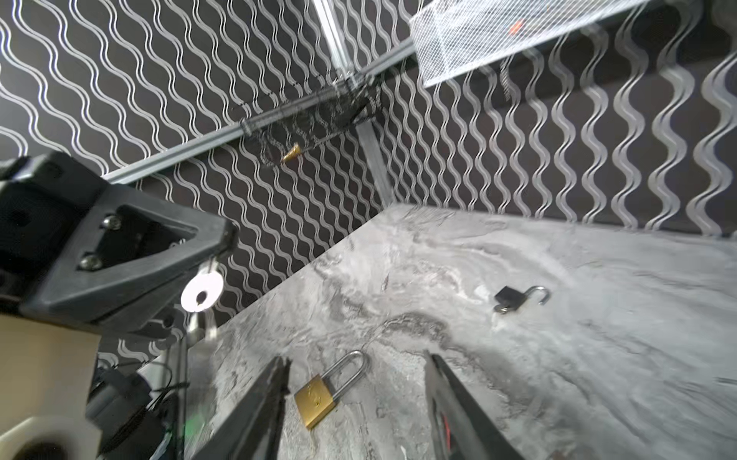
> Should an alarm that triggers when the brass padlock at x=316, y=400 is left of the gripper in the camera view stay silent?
no
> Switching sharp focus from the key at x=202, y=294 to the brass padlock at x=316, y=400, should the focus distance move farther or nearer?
farther
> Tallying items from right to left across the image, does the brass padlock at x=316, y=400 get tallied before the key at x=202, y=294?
yes
